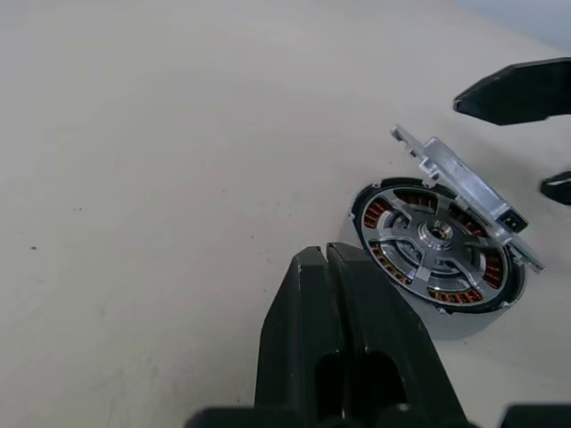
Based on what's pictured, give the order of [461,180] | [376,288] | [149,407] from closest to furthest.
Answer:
1. [376,288]
2. [149,407]
3. [461,180]

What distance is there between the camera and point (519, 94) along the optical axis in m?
0.178

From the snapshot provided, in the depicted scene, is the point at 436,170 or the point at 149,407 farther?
the point at 436,170

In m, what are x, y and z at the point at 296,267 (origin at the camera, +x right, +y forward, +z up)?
(0.002, 0.080, -0.012)

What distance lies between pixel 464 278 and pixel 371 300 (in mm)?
116

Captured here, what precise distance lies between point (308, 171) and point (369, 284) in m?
0.146

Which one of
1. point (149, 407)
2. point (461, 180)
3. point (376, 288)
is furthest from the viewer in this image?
point (461, 180)

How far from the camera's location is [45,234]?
15.3 centimetres

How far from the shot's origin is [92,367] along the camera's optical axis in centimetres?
12.3

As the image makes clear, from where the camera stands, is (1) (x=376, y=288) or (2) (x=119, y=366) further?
(2) (x=119, y=366)

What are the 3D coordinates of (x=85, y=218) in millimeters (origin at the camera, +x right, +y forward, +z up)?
(-93, 162, -1)

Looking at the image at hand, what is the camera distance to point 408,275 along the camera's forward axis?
15.6 cm

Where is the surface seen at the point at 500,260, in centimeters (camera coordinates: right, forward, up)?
(10.5, 17.0, -2.1)

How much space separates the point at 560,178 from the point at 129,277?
208 millimetres

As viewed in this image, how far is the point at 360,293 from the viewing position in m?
0.071

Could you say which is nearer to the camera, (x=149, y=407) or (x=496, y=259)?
(x=149, y=407)

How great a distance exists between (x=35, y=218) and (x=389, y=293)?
0.160 meters

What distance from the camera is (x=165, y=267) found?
0.153m

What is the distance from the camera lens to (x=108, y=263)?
0.149m

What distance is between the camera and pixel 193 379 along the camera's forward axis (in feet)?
0.411

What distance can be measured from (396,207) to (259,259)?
0.077m

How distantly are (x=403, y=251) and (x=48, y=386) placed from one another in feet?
0.494

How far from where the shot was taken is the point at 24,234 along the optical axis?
0.495ft
